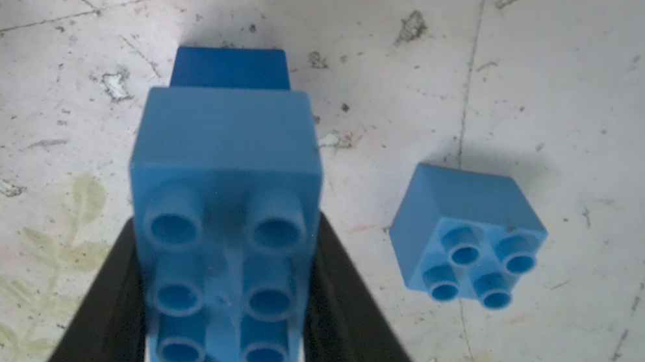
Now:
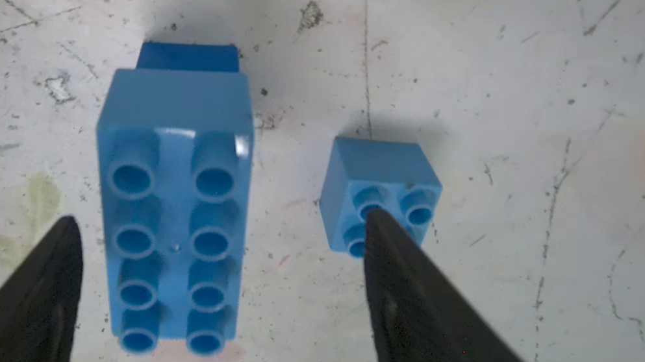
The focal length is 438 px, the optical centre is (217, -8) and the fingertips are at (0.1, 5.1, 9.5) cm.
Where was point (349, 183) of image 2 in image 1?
[440, 220]
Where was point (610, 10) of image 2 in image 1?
out of view
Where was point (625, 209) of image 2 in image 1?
out of view
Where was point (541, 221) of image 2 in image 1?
[637, 272]
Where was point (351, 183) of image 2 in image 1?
[442, 220]
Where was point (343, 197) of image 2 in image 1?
[429, 234]
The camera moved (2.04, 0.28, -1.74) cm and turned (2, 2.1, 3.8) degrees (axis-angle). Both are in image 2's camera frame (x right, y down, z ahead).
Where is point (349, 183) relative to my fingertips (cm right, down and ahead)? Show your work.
Same point in image 1: (440, 220)
Lens distortion: small
Corrected for the turn = (440, 220) rotated by (-2, -2.1, -3.8) degrees = (439, 220)
Shift in x = 439 − 349 = 90 px
Pixels from centre = 439 − 217 = 222 px
Depth = (focal length × move right − pixels from centre × move ahead) / shift = (438 × 2.04 − 222 × (-1.74)) / 90 = (893.52 − (-386.28)) / 90 = 1279.8 / 90 = 14.2 cm
Right of the camera ≈ 4.3 cm
Down from the camera ≈ 5.8 cm
Offset = (right, down, depth) − fingertips = (4.3, 5.8, 14.2) − (0.1, 5.1, 9.5) = (4.2, 0.7, 4.7) cm
Is that point where the fingertips would close? no
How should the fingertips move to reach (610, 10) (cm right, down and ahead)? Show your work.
Same point in image 1: out of view, so can't triangulate
Depth ≈ 14.1 cm
Right of the camera = (x − centre x) × depth / focal length = (610 − 217) × 14.1 / 438 = 12.7 cm
Down from the camera = (y − centre y) × depth / focal length = (10 − (-8)) × 14.1 / 438 = 0.6 cm
Offset = (right, down, depth) − fingertips = (12.7, 0.6, 14.1) − (0.1, 5.1, 9.5) = (12.6, -4.5, 4.6) cm
Is that point where the fingertips would close? no
